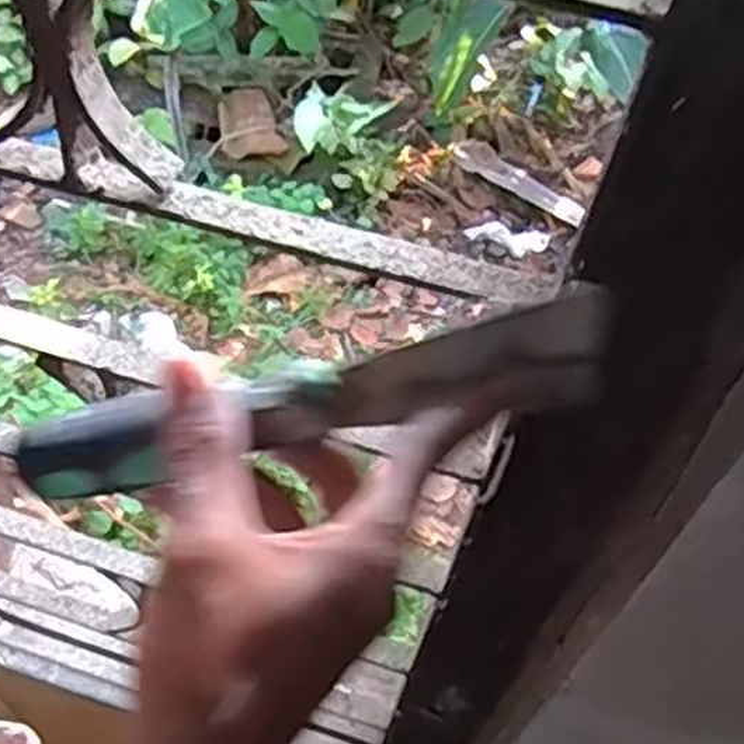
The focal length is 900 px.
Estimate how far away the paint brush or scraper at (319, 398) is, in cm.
29.4
